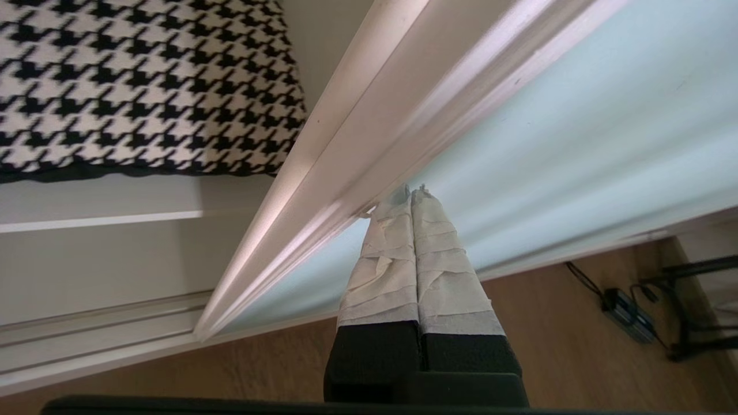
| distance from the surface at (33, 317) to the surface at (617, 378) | 174.2 centimetres. |
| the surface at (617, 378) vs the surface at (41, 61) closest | The surface at (41, 61). |
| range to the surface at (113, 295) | 71.4 centimetres. |
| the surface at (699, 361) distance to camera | 164.2 centimetres. |
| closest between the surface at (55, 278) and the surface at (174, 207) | The surface at (174, 207). |
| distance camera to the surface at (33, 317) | 65.0 centimetres. |
